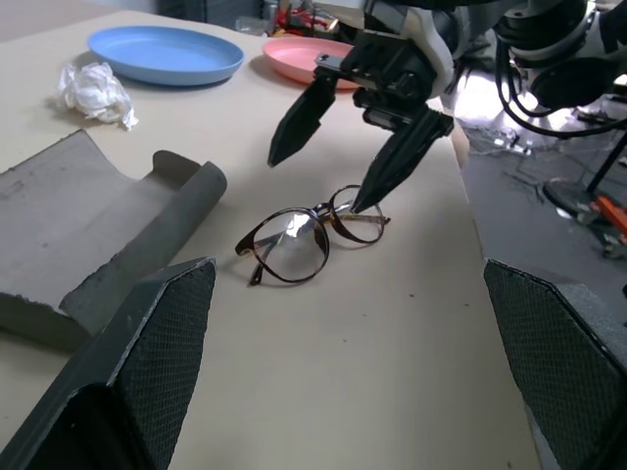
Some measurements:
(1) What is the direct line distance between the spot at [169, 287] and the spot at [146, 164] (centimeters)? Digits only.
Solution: 27.6
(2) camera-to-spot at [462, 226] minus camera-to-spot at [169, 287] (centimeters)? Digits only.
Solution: 24.1
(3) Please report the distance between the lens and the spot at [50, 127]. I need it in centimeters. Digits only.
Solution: 34.6
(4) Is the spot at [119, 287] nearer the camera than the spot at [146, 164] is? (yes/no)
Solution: yes
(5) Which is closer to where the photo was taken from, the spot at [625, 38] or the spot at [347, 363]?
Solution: spot at [347, 363]
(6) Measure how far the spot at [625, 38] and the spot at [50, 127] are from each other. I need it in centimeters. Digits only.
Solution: 48.4
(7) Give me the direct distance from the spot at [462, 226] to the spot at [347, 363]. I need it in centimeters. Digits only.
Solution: 17.5
